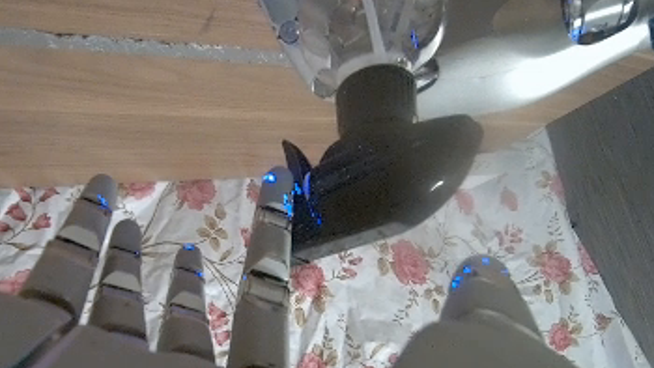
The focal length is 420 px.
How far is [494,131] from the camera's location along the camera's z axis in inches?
32.81

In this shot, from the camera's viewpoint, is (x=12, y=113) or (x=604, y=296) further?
(x=604, y=296)

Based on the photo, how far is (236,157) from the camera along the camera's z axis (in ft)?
1.963

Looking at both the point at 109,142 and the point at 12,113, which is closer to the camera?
the point at 12,113

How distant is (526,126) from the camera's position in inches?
33.59

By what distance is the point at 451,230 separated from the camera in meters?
0.894

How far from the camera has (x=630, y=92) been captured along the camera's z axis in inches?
72.73

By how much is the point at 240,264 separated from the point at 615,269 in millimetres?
1776

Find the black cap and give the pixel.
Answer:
[378, 172]

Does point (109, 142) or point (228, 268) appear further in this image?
point (228, 268)

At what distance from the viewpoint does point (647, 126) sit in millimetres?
1809

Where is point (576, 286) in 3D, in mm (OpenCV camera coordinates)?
(485, 198, 922)

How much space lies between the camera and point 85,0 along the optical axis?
29.3cm

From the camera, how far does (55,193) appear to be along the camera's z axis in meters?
0.501

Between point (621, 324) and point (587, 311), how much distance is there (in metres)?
0.085

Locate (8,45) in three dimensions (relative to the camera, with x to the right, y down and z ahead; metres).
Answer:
(-0.242, -0.099, 0.298)

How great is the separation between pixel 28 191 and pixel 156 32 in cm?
30.5

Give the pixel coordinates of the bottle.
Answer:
(352, 0)

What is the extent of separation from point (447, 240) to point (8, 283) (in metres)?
0.748
